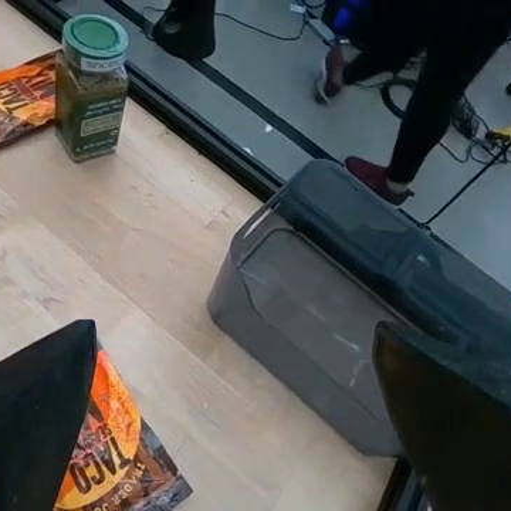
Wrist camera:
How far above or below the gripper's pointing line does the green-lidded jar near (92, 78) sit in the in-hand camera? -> 6.1 cm up
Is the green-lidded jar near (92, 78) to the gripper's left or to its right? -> left
